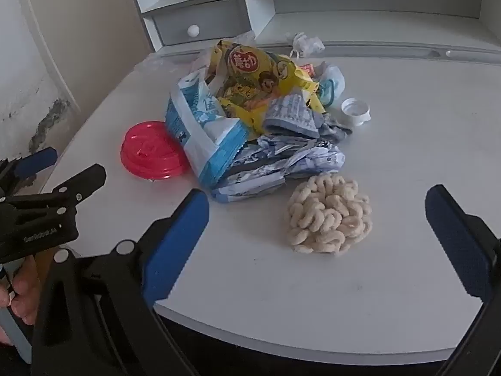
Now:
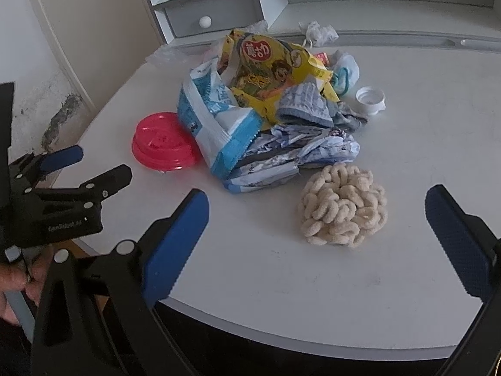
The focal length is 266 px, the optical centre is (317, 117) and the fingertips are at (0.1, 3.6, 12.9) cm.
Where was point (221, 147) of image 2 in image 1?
[209, 157]
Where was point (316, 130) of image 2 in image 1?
[302, 140]
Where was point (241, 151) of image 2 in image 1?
[228, 161]
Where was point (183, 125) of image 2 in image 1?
[172, 134]
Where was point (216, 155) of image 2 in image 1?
[204, 165]
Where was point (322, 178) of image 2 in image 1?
[308, 188]
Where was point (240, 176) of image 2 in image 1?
[227, 186]
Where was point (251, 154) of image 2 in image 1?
[238, 164]
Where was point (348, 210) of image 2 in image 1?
[334, 219]
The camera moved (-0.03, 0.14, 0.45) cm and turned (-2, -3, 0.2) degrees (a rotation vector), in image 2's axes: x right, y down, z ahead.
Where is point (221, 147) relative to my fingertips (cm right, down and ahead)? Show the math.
Same point in image 1: (209, 157)
Lens distortion: small
Corrected for the turn = (209, 157) rotated by (2, 3, -0.2) degrees = (225, 147)
Shift in x = 225 - 221 = 4 px, too small to triangulate
Depth by eye ≈ 22.2 cm
Right of the camera ≈ -8.4 cm
Down from the camera ≈ 2.6 cm
Offset = (right, down, depth) - fingertips = (-8.4, 2.6, 22.2) - (0.1, 3.6, 12.9) = (-8.5, -1.0, 9.3) cm
Would closing now pinch that exact spot? no
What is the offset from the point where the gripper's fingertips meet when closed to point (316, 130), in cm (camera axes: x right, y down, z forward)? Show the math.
Same point in image 1: (302, 140)
Lens distortion: small
Corrected for the turn = (302, 140) rotated by (2, 3, -0.2) degrees = (316, 131)
Shift in y = 131 - 130 = 1 px, too small to triangulate
Depth by eye ≈ 23.0 cm
Right of the camera = (x - centre x) * depth / focal length = (316 - 317) * 23.0 / 266 = -0.1 cm
Down from the camera = (y - centre y) * depth / focal length = (130 - 117) * 23.0 / 266 = 1.1 cm
Offset = (right, down, depth) - fingertips = (-0.1, 1.1, 23.0) - (0.1, 3.6, 12.9) = (-0.2, -2.5, 10.1) cm
Would closing now pinch that exact spot? no
